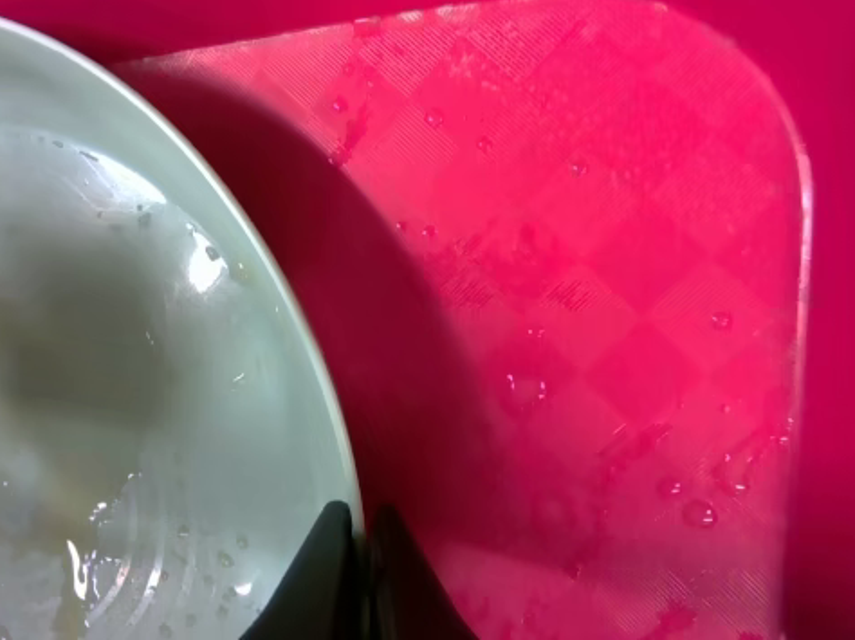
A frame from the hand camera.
left/right + up/down from the gripper's centerline to the red tray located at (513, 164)
Answer in inches. Just the number. Count right and down as positive.
Answer: [0.9, -2.1]
What is the depth value of the red tray (inches)? Just the number.
Answer: 3.6
